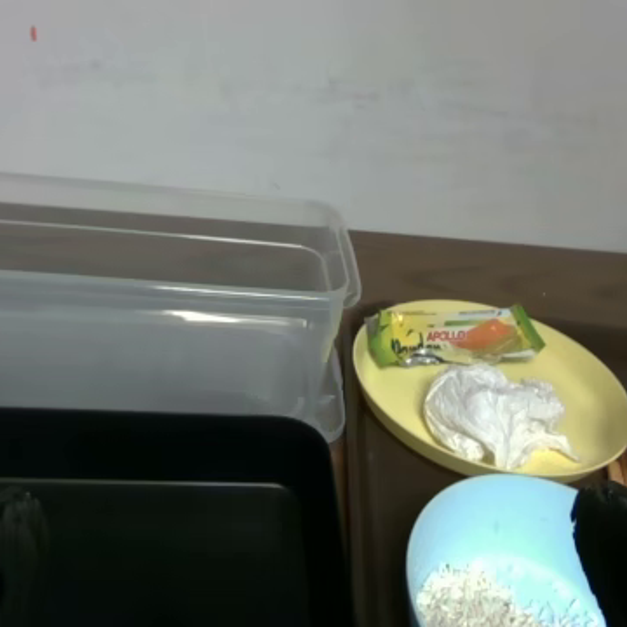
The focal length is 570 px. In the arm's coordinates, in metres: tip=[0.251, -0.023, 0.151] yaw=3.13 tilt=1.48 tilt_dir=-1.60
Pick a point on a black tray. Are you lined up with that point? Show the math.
Black tray: at (187, 498)
Going straight down, the gripper lands: below the image
Gap right in the image ≈ -0.040 m
Gap up in the image ≈ 0.139 m
Image right, in the arm's axes = (cos(yaw), sin(yaw)) = (cos(3.13), sin(3.13)) = (-1.000, 0.012)
Image up, in the arm's axes = (-sin(yaw), cos(yaw)) = (-0.012, -1.000)
Move = gap right × image right + gap up × image up = -0.040 × (-1.000, 0.012) + 0.139 × (-0.012, -1.000) = (0.038, -0.139) m
Goal = tip + move = (0.251, -0.023) + (0.038, -0.139) = (0.289, -0.162) m
Length of the move = √(0.038² + (-0.139)²) = 0.144 m
Lined up (within 0.02 m)? 0.144 ≥ 0.02, so no
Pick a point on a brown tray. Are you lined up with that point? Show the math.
Brown tray: at (396, 479)
Going straight down, the gripper lands: below the image
Gap right in the image ≈ 0.074 m
Gap up in the image ≈ 0.163 m
Image right, in the arm's axes = (cos(yaw), sin(yaw)) = (cos(3.13), sin(3.13)) = (-1.000, 0.012)
Image up, in the arm's axes = (-sin(yaw), cos(yaw)) = (-0.012, -1.000)
Move = gap right × image right + gap up × image up = 0.074 × (-1.000, 0.012) + 0.163 × (-0.012, -1.000) = (-0.076, -0.162) m
Goal = tip + move = (0.251, -0.023) + (-0.076, -0.162) = (0.175, -0.185) m
Length of the move = √((-0.076)² + (-0.162)²) = 0.179 m
Lined up (within 0.02 m)? 0.179 ≥ 0.02, so no
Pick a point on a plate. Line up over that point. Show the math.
Plate: at (598, 425)
Going straight down, the gripper lands: below the image
Gap right in the image ≈ 0.217 m
Gap up in the image ≈ 0.218 m
Image right, in the arm's axes = (cos(yaw), sin(yaw)) = (cos(3.13), sin(3.13)) = (-1.000, 0.012)
Image up, in the arm's axes = (-sin(yaw), cos(yaw)) = (-0.012, -1.000)
Move = gap right × image right + gap up × image up = 0.217 × (-1.000, 0.012) + 0.218 × (-0.012, -1.000) = (-0.220, -0.215) m
Goal = tip + move = (0.251, -0.023) + (-0.220, -0.215) = (0.031, -0.238) m
Length of the move = √((-0.220)² + (-0.215)²) = 0.308 m
Already lined up (within 0.02 m)? 0.308 ≥ 0.02, so no
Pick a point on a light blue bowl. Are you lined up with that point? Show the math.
Light blue bowl: at (497, 521)
Going straight down, the gripper lands: below the image
Gap right in the image ≈ 0.118 m
Gap up in the image ≈ 0.125 m
Image right, in the arm's axes = (cos(yaw), sin(yaw)) = (cos(3.13), sin(3.13)) = (-1.000, 0.012)
Image up, in the arm's axes = (-sin(yaw), cos(yaw)) = (-0.012, -1.000)
Move = gap right × image right + gap up × image up = 0.118 × (-1.000, 0.012) + 0.125 × (-0.012, -1.000) = (-0.119, -0.124) m
Goal = tip + move = (0.251, -0.023) + (-0.119, -0.124) = (0.132, -0.147) m
Length of the move = √((-0.119)² + (-0.124)²) = 0.172 m
Lined up (within 0.02 m)? 0.172 ≥ 0.02, so no
